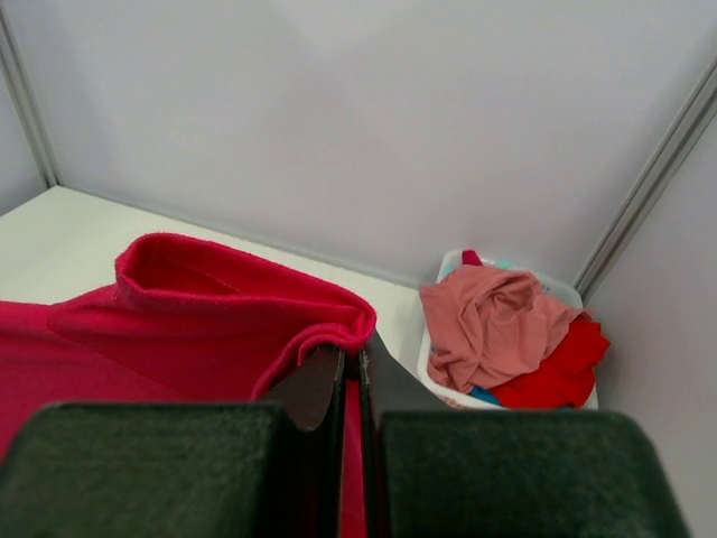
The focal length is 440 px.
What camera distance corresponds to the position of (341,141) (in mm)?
797

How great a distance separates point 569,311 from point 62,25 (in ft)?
3.35

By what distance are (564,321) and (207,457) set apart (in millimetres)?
708

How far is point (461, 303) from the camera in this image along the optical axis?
0.67 m

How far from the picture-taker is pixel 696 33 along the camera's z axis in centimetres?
57.9

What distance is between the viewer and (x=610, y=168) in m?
0.71

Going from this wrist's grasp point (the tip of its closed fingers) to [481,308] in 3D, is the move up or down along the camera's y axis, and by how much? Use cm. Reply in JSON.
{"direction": "down", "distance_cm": 4.2}

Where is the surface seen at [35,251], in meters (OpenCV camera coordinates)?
(-0.632, -0.033, 0.845)

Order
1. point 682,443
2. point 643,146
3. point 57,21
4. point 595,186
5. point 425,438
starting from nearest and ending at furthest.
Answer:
point 425,438 < point 682,443 < point 643,146 < point 595,186 < point 57,21

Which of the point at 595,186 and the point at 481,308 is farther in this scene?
the point at 595,186

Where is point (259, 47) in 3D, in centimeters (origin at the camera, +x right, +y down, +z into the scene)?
(-17.0, -37.1, 73.3)

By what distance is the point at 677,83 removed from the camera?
616 millimetres

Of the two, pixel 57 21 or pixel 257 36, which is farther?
pixel 57 21

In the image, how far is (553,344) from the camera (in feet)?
2.12

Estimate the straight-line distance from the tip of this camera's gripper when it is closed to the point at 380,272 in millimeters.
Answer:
805

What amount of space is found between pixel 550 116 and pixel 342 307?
2.224 ft

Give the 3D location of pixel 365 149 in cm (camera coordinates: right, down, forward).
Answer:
(1.0, -21.5, 79.4)

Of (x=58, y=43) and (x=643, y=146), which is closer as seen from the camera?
(x=643, y=146)

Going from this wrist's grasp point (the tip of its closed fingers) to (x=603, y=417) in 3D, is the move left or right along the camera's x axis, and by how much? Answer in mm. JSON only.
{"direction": "right", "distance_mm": 21}

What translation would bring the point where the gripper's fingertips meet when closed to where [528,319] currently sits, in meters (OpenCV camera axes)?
(0.251, 0.058, 0.498)

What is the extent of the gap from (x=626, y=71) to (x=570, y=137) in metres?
0.11

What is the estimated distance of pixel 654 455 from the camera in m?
0.03

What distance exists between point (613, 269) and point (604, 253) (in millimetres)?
31

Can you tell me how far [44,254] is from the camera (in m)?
0.84

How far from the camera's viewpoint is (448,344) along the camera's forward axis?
0.64 m

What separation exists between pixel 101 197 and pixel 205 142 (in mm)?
350

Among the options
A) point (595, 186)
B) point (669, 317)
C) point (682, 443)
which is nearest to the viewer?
point (682, 443)
